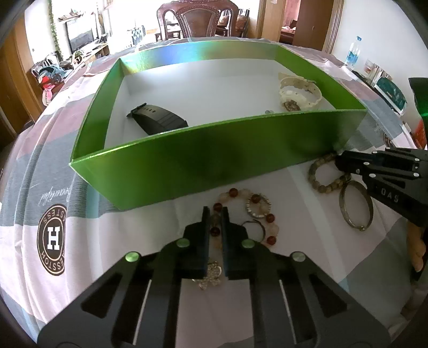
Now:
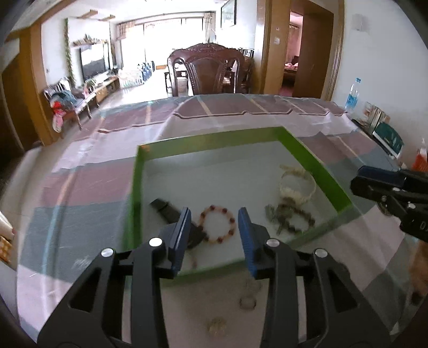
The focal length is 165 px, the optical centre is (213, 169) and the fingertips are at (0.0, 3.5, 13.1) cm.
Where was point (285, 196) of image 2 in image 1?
[287, 100]
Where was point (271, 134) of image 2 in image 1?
[268, 51]
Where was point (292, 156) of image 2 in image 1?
[292, 72]
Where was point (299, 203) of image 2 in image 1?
[304, 107]
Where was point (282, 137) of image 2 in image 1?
[279, 56]
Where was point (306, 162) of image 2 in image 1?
[308, 73]
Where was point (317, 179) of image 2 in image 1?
[322, 89]
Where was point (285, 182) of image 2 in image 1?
[285, 88]
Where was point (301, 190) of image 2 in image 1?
[306, 97]
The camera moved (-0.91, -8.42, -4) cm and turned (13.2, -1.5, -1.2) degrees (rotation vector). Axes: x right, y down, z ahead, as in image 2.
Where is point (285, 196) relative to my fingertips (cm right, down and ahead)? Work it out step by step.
Match in image 1: (287, 100)
Lens distortion: too large to triangulate
Depth ≈ 23.6 cm
Right of the camera ≈ 11.1 cm
Down from the camera ≈ 4.2 cm
Offset = (right, down, depth) - fingertips = (11.1, 4.2, 23.6) - (0.0, 3.5, 13.1) = (11.1, 0.7, 10.5) cm
Between the fingers? no
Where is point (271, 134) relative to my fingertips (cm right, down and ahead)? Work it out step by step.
Match in image 1: (268, 51)
Lens distortion: too large to triangulate
Depth ≈ 31.0 cm
Right of the camera ≈ 11.5 cm
Down from the camera ≈ -7.1 cm
Offset = (right, down, depth) - fingertips = (11.5, -7.1, 31.0) - (0.0, 3.5, 13.1) = (11.5, -10.6, 17.9) cm
Between the fingers? no
